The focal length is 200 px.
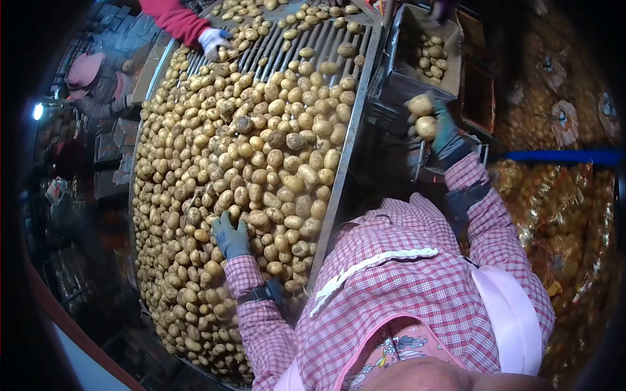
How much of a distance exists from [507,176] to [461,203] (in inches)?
35.96

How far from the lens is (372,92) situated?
32.50 inches

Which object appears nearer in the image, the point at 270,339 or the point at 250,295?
the point at 270,339

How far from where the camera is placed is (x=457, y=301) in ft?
0.47

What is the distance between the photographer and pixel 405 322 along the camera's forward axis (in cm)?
17.2

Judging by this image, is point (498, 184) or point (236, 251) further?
point (498, 184)

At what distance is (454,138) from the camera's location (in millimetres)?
343

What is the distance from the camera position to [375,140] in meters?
1.41

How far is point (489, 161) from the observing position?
1130 millimetres

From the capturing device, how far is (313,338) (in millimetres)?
192

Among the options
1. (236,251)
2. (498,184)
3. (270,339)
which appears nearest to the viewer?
(270,339)

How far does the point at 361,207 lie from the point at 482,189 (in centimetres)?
131.4

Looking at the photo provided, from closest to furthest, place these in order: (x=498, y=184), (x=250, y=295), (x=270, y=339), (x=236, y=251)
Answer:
1. (x=270, y=339)
2. (x=250, y=295)
3. (x=236, y=251)
4. (x=498, y=184)

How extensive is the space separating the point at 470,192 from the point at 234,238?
0.57 metres

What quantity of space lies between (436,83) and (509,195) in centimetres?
74.1

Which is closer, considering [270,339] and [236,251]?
[270,339]

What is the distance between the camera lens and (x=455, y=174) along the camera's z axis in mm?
346

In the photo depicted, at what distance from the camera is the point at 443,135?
0.35 m

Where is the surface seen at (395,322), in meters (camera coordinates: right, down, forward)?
(0.075, 0.122, 0.177)

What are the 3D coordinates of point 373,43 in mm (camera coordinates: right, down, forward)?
(166, -549, 491)

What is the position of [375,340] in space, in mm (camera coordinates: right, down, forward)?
(52, 136, 167)

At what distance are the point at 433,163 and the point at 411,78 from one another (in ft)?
1.07

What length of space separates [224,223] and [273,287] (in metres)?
0.22
